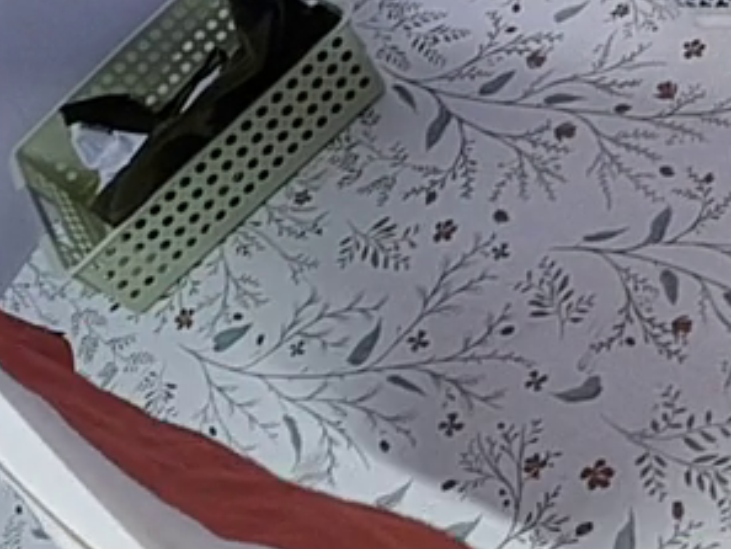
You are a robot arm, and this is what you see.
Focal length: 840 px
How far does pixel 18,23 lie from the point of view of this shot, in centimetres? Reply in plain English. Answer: The camera is 74.4 cm from pixel 18,23.
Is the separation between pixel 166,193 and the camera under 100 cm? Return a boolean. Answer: true
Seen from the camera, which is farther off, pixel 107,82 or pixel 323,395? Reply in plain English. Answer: Probably pixel 107,82.
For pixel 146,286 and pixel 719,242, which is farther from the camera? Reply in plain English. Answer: My answer is pixel 146,286.
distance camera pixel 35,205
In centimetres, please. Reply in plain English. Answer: Roughly 64.7 cm.
